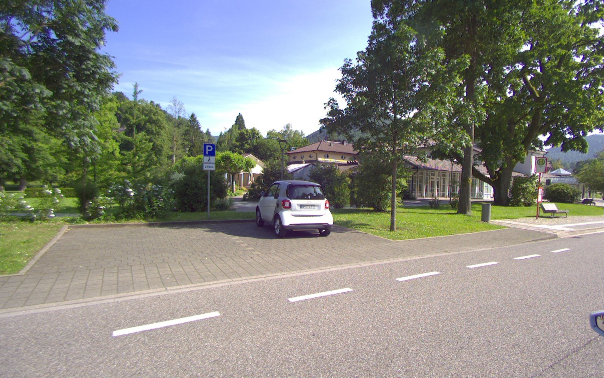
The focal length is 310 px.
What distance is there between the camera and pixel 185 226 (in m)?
9.37

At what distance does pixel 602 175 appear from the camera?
99.4 ft

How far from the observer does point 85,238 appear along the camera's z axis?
7.27 m

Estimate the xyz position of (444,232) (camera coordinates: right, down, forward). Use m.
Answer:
(4.66, 1.32, 10.26)

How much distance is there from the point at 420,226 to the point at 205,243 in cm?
748

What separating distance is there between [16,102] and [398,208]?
15.8m

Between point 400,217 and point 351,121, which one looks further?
point 400,217

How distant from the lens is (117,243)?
22.5ft

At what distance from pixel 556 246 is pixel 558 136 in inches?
1071

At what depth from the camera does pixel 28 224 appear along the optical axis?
26.6ft

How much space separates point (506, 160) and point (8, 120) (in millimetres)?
29787

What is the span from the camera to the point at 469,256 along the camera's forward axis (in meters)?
7.16

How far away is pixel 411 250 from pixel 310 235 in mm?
2755

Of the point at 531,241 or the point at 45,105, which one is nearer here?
the point at 45,105

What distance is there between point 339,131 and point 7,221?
1051 centimetres

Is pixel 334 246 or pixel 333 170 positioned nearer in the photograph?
pixel 334 246

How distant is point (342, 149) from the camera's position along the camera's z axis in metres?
67.6

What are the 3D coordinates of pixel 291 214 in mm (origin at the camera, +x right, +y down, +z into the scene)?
(-362, 613, 8593)

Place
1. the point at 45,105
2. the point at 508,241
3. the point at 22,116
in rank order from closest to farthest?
the point at 22,116 → the point at 45,105 → the point at 508,241

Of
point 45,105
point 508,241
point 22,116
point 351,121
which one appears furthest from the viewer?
point 351,121

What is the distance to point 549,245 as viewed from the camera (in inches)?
357

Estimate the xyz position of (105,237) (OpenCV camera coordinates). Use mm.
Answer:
(-4828, 1072, 7514)

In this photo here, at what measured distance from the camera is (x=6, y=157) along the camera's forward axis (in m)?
15.7
